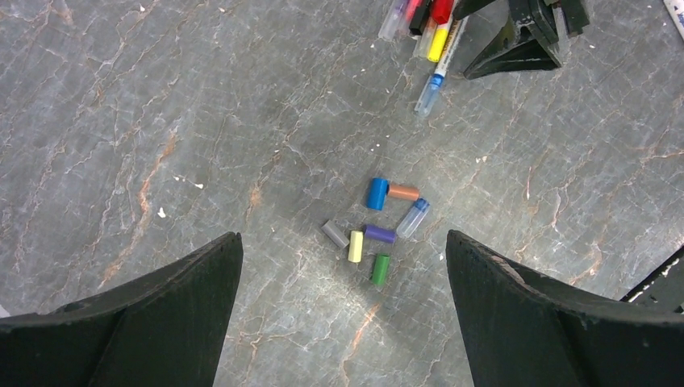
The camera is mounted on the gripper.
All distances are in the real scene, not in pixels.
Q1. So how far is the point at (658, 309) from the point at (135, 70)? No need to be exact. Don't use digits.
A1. Sixty centimetres

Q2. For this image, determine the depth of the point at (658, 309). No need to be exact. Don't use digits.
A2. Thirty-seven centimetres

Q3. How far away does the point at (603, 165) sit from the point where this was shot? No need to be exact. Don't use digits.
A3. Thirty-six centimetres

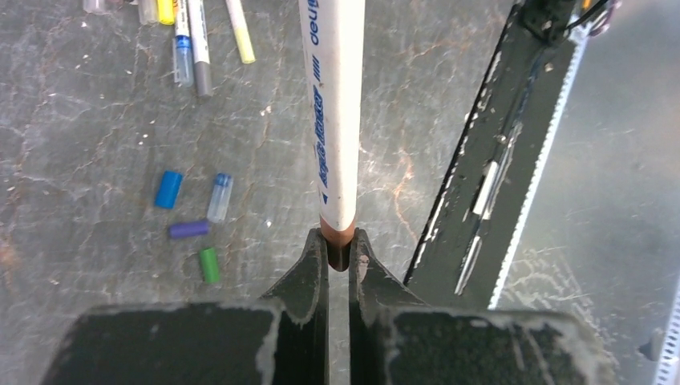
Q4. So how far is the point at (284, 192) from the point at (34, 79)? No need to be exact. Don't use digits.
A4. Twenty-two centimetres

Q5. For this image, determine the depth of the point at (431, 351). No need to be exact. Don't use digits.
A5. Three centimetres

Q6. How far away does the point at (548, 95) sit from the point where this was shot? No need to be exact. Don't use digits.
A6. Forty-six centimetres

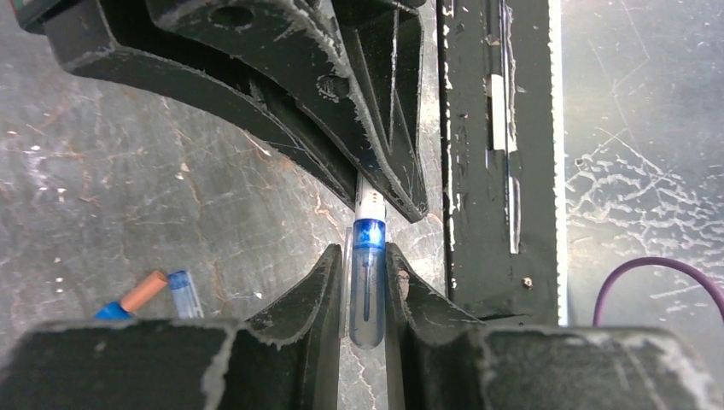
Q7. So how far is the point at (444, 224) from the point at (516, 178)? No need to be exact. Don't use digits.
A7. Eight centimetres

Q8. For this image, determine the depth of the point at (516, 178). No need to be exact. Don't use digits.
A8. Thirty-five centimetres

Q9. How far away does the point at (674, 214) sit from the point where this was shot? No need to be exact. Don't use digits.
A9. Forty-one centimetres

